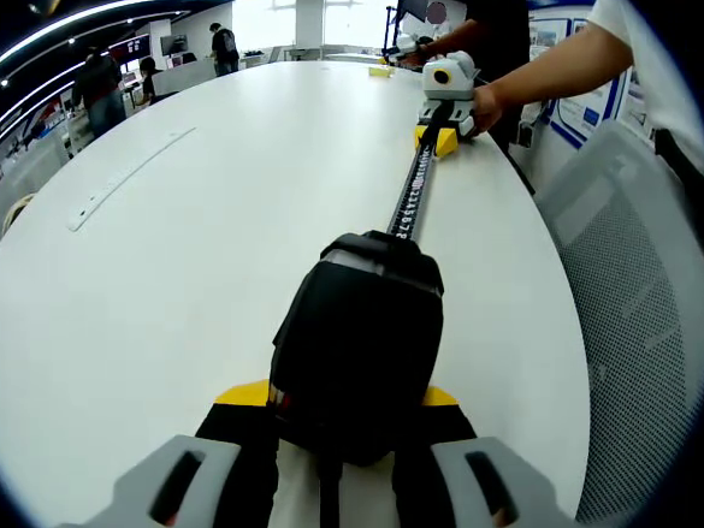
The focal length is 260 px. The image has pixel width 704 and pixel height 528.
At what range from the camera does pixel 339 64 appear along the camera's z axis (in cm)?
110.7

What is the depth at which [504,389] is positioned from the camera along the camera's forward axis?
124mm

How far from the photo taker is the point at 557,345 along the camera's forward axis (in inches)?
5.63

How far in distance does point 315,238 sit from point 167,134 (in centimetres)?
44.4

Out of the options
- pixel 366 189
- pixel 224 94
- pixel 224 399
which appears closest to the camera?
pixel 224 399

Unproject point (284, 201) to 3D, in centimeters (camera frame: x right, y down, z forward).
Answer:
(-6.0, -5.6, 21.8)

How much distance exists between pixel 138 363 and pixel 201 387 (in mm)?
53

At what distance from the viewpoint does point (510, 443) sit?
3.95 inches

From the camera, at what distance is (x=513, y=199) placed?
0.269 meters

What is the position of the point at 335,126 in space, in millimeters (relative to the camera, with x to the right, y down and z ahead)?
(-25, -213, 353)

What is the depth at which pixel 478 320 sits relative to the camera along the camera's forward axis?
155 millimetres

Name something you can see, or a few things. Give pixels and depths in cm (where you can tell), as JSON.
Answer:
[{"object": "grey mesh chair", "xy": [646, 337]}, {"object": "tape measure", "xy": [358, 337], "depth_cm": 5.9}, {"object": "blade", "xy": [412, 196], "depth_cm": 22.6}, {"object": "power strip", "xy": [130, 173]}]

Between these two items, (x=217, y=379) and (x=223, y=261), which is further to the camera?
(x=223, y=261)

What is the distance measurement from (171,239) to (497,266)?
28.0 cm

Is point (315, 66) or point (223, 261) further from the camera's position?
point (315, 66)

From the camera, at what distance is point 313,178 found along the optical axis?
24.6 cm

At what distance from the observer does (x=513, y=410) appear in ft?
0.374

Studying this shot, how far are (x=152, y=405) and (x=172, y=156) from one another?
34.2 centimetres
